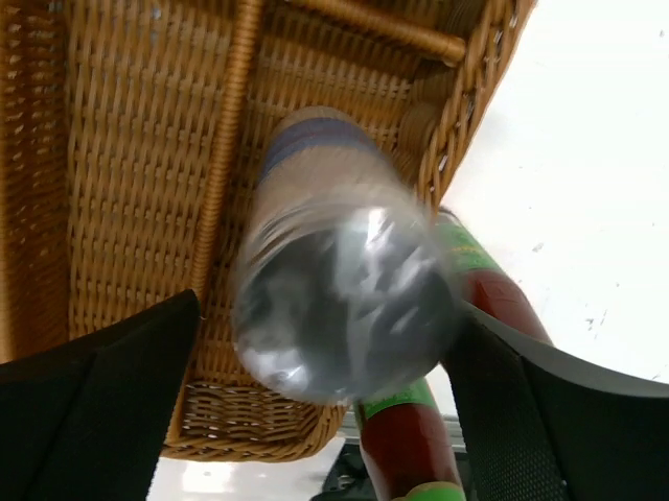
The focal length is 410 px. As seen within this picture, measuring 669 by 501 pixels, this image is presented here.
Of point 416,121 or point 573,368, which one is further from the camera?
point 416,121

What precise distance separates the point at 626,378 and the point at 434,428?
0.558ft

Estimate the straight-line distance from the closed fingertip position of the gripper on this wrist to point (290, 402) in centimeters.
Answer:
18.4

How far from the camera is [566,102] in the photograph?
24.4cm

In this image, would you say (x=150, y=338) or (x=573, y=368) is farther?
(x=150, y=338)

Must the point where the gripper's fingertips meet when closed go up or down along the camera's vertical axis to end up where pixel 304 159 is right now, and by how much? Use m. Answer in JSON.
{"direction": "up", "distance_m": 0.046}

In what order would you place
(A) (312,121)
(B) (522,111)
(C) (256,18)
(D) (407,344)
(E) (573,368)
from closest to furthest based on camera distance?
(E) (573,368)
(D) (407,344)
(C) (256,18)
(A) (312,121)
(B) (522,111)

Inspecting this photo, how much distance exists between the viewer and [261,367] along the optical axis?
0.329 feet

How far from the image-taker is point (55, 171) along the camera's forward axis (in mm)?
209

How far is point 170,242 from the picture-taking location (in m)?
0.25

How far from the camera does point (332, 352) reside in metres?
0.10

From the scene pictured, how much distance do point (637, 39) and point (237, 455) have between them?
1.152ft

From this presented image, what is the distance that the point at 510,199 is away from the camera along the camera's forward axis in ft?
0.90

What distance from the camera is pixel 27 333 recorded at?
0.22 m

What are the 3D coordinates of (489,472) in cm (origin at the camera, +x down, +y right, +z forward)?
(5.4, 3.9, 10.2)

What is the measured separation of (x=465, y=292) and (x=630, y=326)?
0.26 meters

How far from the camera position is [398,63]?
0.21 metres

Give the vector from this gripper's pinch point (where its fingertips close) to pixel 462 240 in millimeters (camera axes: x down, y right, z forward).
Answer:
(-25, 76, 73)

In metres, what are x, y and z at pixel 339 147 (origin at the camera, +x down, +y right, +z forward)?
(-0.036, 0.001, 0.135)

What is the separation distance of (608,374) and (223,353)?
10.13 inches

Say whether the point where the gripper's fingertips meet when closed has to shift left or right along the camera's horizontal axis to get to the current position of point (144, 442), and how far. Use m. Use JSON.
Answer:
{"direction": "left", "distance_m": 0.045}

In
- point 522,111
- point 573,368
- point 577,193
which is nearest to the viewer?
point 573,368

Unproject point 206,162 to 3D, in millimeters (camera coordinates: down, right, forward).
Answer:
(-53, -72, 228)

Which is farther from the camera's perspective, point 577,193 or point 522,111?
point 577,193

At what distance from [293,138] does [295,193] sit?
73 mm

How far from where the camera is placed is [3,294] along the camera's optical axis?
19.1cm

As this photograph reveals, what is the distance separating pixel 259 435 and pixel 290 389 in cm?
20.2
